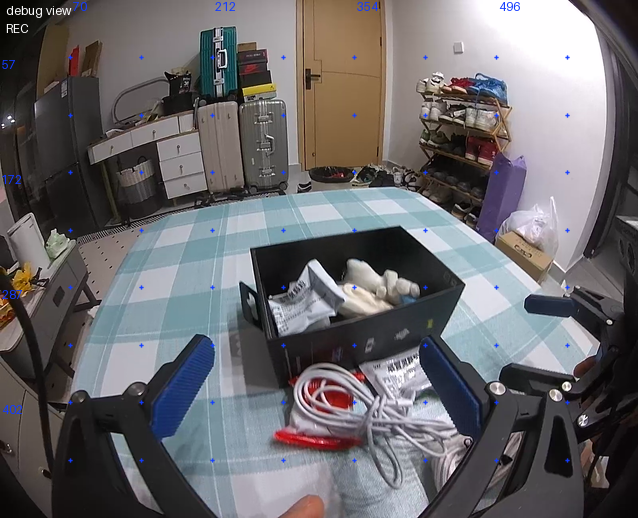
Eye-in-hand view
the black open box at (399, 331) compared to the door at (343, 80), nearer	The black open box
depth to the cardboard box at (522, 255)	87 cm
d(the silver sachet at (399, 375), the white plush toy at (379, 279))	11 cm
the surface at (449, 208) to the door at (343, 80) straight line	160 cm
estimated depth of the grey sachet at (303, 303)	23 cm
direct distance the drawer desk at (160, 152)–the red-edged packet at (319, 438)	198 cm
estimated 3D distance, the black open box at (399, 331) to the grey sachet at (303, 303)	9 cm
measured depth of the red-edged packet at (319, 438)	15 cm
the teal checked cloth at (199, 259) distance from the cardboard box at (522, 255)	128 cm
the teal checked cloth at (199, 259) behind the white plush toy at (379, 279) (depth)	9 cm
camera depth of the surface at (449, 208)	156 cm
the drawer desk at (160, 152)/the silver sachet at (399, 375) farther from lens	The drawer desk
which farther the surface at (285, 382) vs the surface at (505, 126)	The surface at (505, 126)
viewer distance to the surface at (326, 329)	16 cm
